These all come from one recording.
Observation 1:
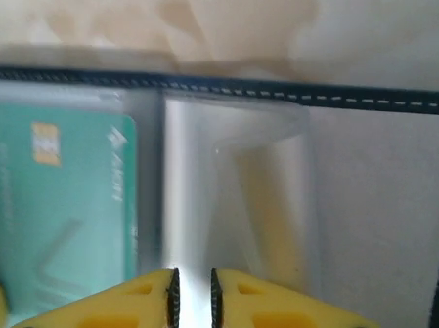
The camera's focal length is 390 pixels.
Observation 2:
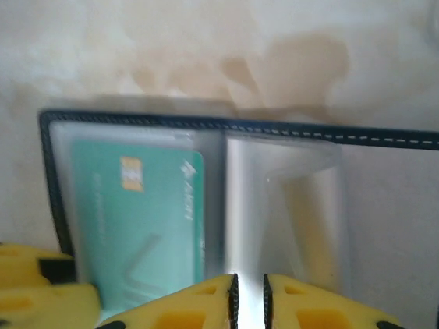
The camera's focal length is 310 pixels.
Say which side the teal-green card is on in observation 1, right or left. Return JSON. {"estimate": "left"}
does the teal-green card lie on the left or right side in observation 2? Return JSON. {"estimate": "left"}
